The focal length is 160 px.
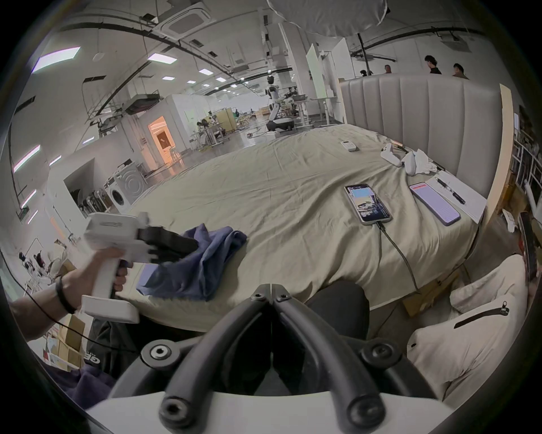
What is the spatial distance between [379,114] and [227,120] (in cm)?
698.0

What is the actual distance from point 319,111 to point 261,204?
5.151 meters

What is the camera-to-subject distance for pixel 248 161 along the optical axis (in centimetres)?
81.4

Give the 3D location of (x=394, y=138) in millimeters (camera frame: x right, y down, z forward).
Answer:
(612, -392, 579)

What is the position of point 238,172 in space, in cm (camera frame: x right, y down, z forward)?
(-15.1, -20.7, 71.5)

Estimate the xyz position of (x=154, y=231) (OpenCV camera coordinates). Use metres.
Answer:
(-0.194, 0.024, 0.221)

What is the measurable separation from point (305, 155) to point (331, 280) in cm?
58.2

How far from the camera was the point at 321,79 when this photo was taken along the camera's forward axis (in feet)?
8.902

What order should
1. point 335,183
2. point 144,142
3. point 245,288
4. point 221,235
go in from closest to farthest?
1. point 245,288
2. point 221,235
3. point 335,183
4. point 144,142

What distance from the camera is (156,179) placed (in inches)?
170.45

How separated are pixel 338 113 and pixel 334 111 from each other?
0.340 m

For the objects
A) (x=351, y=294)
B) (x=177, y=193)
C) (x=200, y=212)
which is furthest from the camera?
(x=177, y=193)

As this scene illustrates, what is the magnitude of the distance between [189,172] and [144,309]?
100.8 centimetres

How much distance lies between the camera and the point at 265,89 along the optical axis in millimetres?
3189

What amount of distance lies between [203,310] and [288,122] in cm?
419.8

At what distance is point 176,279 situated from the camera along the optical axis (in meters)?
0.264

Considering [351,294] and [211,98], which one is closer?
[351,294]

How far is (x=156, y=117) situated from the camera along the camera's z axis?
511.3 cm

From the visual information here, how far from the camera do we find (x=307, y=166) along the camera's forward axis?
0.574 metres

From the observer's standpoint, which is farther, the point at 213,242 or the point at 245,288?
the point at 213,242

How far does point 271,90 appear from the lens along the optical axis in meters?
3.088

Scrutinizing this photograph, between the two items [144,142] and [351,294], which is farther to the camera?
[144,142]

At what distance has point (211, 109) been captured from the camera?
598.5 cm
